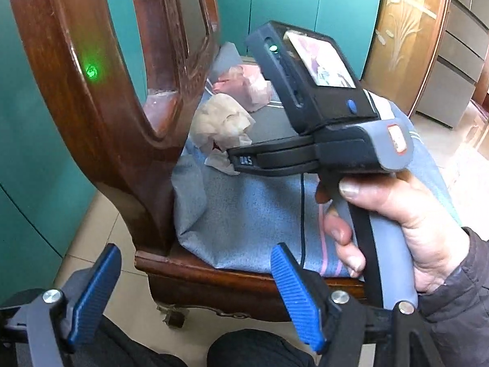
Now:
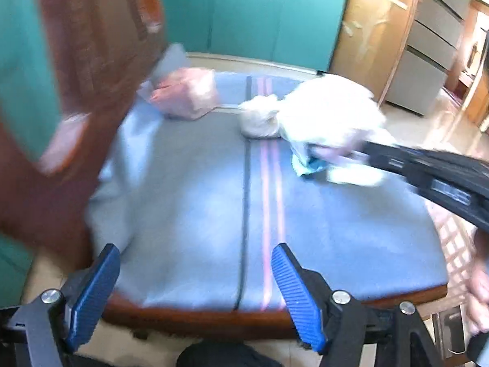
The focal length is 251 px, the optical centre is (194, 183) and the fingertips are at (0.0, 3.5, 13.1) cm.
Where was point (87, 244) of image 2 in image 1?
[168, 209]
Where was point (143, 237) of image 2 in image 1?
[214, 209]
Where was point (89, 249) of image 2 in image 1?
[172, 213]
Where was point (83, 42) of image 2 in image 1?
[173, 30]
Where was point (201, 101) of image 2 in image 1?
[258, 95]
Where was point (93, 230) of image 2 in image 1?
[176, 196]
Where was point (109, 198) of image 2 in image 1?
[187, 171]
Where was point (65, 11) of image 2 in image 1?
[161, 0]
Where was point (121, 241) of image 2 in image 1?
[197, 209]
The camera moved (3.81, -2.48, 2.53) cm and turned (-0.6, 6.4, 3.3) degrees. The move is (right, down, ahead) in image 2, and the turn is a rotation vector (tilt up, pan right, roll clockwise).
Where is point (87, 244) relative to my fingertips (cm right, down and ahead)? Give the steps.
Same point in image 1: (168, 209)
Lens distortion: too large to triangulate
Depth by eye: about 17.2 cm
Right of the camera: about -8.0 cm
Down from the camera: about 4.6 cm
From the fingertips = (right, down, depth) - fingertips = (-8.0, 4.6, 17.2) - (0.0, 3.5, 13.1) = (-8.0, 1.1, 4.1) cm
Between the fingers? no
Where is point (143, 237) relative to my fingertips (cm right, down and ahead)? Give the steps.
Same point in image 1: (214, 209)
Lens distortion: small
Without the rotation = (214, 209) rotated by (0.6, -6.4, -3.3) degrees = (187, 206)
Parallax in x = 187 - 143 = 44 px
Pixels from centre = 187 - 194 = -7 px
Depth = (focal length * move right - pixels from centre * move ahead) / parallax = (251 * 3.81 - (-7) * 2.53) / 44 = (956.31 - (-17.71)) / 44 = 974.02 / 44 = 22.1 cm
Right of the camera: about -4.6 cm
Down from the camera: about 4.9 cm
From the fingertips = (right, down, depth) - fingertips = (-4.6, 4.9, 22.1) - (0.0, 3.5, 13.1) = (-4.6, 1.4, 9.0) cm
Between the fingers? no
